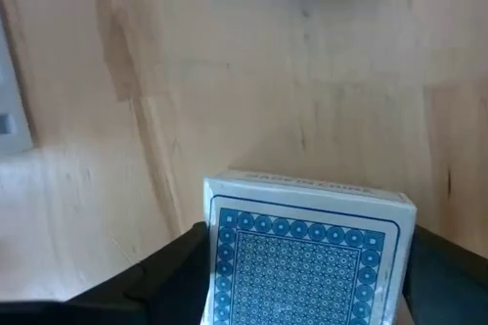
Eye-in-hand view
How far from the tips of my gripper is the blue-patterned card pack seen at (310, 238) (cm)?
2.0

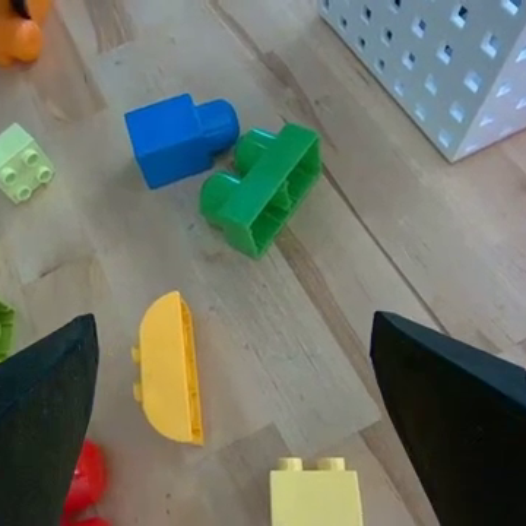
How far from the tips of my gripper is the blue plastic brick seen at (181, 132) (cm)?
16.6

